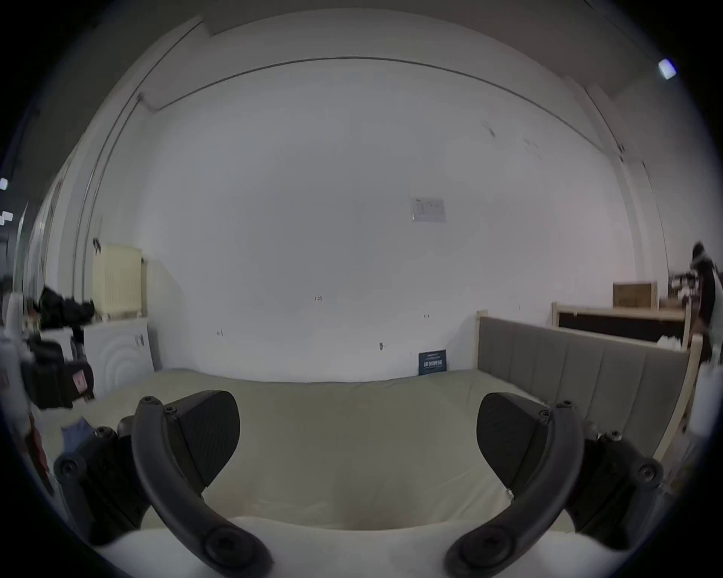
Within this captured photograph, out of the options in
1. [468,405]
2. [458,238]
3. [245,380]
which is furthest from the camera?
[458,238]

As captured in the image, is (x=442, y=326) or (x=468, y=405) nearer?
(x=468, y=405)

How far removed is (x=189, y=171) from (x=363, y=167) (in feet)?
4.265

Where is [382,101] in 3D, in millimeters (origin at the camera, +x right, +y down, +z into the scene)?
(157, -1433, 1211)

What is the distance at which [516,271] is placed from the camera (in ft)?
4.136

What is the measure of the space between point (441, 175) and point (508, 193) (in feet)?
1.947

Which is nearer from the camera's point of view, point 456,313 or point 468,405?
point 468,405

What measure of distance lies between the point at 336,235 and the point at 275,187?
0.496 m

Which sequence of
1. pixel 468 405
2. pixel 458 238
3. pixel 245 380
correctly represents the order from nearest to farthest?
pixel 468 405, pixel 245 380, pixel 458 238

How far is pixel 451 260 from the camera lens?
122.2cm

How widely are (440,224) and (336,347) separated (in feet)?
3.140

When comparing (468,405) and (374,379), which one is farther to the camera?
(374,379)

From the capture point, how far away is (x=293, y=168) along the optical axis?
1157mm

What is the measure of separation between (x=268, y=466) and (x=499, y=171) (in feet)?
6.961

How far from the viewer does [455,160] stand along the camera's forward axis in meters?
1.243

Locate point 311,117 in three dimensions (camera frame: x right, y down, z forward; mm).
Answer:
(-348, -1209, 1166)

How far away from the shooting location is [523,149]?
1.307m

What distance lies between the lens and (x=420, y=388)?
95.9 centimetres

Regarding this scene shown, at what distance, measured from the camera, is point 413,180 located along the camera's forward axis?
3.985 ft

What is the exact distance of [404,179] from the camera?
1.211 meters

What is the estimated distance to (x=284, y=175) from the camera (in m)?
1.153

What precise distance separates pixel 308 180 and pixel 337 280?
644 millimetres

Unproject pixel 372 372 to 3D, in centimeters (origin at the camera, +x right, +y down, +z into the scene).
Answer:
(6.2, 47.8, 116.8)
